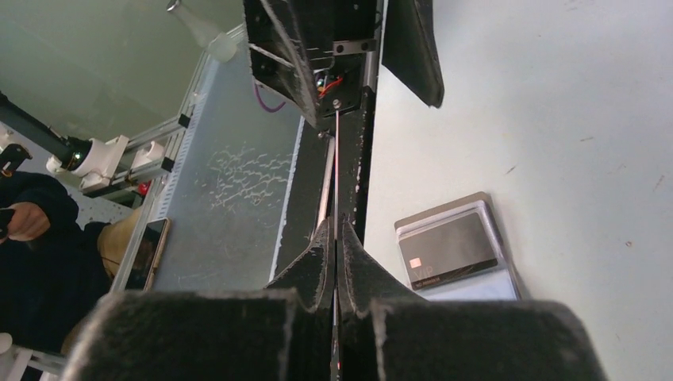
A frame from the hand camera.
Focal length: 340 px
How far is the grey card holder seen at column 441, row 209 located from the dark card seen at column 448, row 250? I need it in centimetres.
Approx. 5.4 centimetres
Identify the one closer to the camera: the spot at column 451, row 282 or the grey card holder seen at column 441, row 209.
The spot at column 451, row 282
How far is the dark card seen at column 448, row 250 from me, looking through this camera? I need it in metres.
Approx. 0.331 metres
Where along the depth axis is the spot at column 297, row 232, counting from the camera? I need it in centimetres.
Approx. 47.3 centimetres
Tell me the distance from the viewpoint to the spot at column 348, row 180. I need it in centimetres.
Approx. 46.7 centimetres
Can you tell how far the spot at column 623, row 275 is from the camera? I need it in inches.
Approx. 10.5 inches
